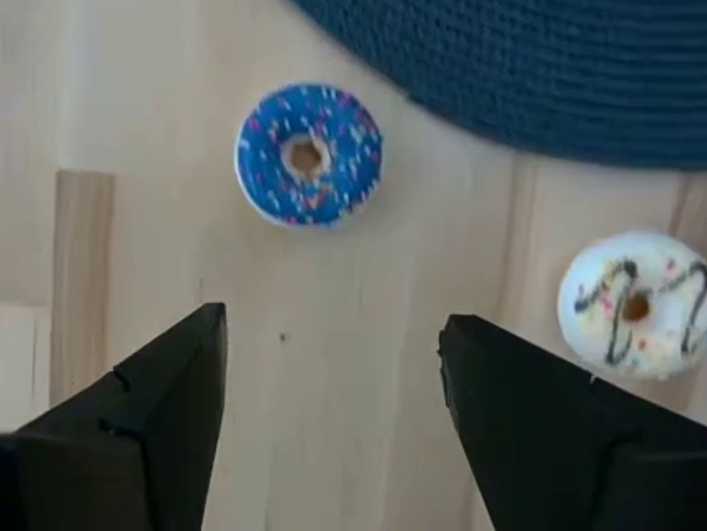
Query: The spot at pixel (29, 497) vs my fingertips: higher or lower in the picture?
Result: The spot at pixel (29, 497) is lower in the picture.
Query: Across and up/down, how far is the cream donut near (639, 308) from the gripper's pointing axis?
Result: Shift 10.3 cm right and 2.6 cm down.
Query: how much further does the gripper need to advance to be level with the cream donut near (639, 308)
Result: Around 5.9 cm forward.
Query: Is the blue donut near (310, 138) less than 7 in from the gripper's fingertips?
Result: Yes
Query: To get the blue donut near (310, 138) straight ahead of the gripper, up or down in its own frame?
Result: The gripper should go up.
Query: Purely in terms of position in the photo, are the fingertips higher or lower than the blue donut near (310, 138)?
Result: The fingertips are lower in the photo.
